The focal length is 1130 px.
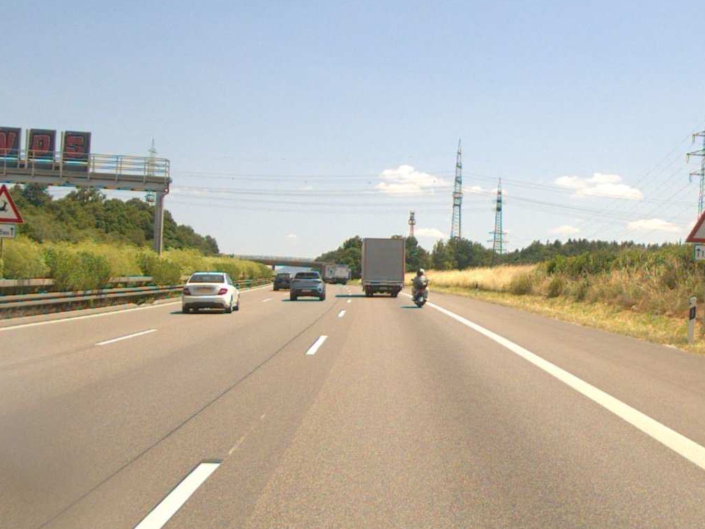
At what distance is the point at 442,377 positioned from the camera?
645 inches

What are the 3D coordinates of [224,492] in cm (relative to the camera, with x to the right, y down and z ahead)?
(-88, 150, 784)

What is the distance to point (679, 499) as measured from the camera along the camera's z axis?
753 cm

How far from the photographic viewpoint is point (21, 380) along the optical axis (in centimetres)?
1596

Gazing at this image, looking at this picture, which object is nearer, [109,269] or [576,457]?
[576,457]

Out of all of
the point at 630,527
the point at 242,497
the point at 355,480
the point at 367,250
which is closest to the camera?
the point at 630,527

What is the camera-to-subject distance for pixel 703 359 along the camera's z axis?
19.8m

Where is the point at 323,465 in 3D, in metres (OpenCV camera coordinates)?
(-0.22, 1.51, 8.95)

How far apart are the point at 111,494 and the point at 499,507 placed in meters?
2.70

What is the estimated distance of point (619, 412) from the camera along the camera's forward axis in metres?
12.3

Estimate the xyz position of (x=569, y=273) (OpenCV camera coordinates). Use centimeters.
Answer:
(1227, 48, 6309)

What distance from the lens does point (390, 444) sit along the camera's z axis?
10003 millimetres

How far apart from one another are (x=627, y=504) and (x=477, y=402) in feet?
19.1

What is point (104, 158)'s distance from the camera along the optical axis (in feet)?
209

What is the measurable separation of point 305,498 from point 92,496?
1.43 meters

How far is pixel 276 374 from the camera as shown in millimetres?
16747

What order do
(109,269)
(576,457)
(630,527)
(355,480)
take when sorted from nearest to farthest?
(630,527)
(355,480)
(576,457)
(109,269)

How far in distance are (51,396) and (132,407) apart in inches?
70.1

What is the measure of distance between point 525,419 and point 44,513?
5.80 metres

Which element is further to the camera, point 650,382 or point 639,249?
point 639,249

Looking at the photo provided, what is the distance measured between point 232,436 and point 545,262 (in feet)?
216

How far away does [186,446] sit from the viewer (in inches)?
390

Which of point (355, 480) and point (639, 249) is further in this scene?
point (639, 249)
